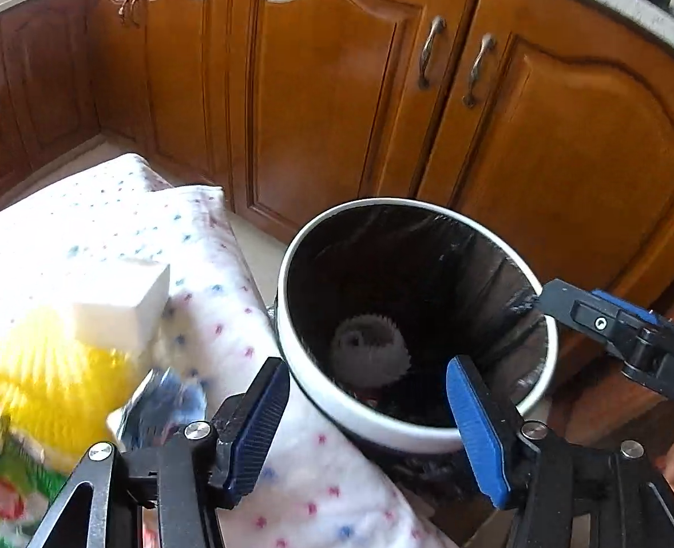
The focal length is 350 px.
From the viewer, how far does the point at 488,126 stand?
424 millimetres

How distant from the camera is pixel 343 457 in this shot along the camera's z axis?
17.2cm

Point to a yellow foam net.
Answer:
(55, 384)

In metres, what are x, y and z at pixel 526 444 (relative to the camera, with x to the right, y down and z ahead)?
(0.043, 0.040, 0.067)

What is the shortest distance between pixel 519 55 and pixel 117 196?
53.7cm

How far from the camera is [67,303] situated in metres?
0.143

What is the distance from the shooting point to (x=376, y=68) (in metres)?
0.455

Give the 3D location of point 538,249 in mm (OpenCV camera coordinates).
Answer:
(311, -38, 485)

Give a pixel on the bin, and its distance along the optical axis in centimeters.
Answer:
(544, 350), 21.0 centimeters

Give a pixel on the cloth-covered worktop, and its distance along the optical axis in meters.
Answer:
[324,527], 0.145 meters

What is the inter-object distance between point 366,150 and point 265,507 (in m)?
0.527

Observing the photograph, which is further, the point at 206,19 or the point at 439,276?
the point at 206,19

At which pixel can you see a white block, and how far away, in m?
[118, 307], 0.150 m

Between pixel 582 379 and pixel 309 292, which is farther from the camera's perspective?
pixel 582 379

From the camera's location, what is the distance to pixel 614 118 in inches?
11.99

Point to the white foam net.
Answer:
[369,350]

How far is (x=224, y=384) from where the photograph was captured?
7.50 inches

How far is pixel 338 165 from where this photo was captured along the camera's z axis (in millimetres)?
614

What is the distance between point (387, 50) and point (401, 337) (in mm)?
391

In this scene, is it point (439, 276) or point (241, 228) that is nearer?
point (439, 276)

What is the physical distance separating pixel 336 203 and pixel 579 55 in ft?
1.629

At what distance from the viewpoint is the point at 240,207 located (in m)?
0.876
